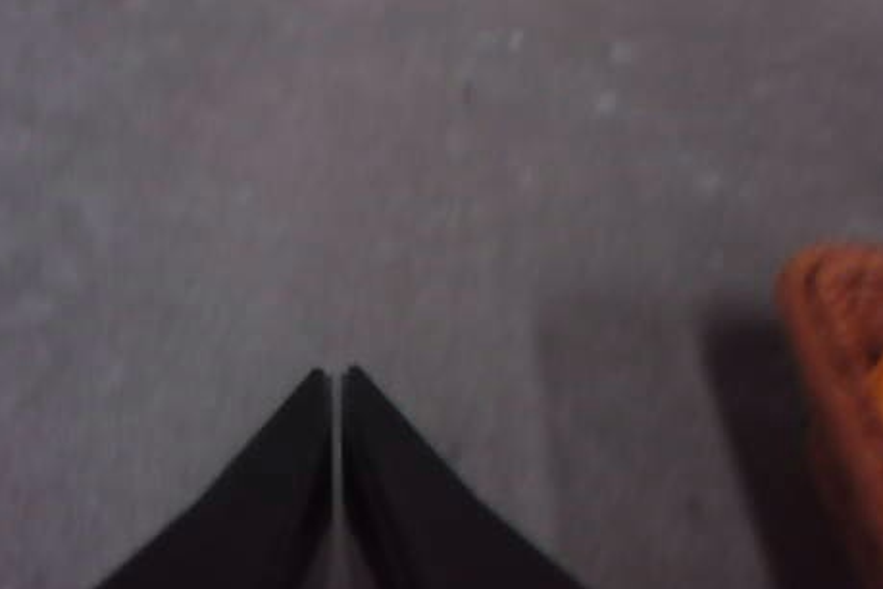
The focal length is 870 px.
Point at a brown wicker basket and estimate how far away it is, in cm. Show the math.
Location: (851, 297)
Opposite edges: (857, 247), (857, 570)
Apparent span = 570 - 247 = 323 px
True span ≈ 10.1 cm
Distance from the camera = focal length × true span / apparent span = 870 × 10.1 / 323 = 27.2 cm
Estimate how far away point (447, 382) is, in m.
0.31
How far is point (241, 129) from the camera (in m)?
0.44
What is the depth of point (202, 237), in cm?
36.9
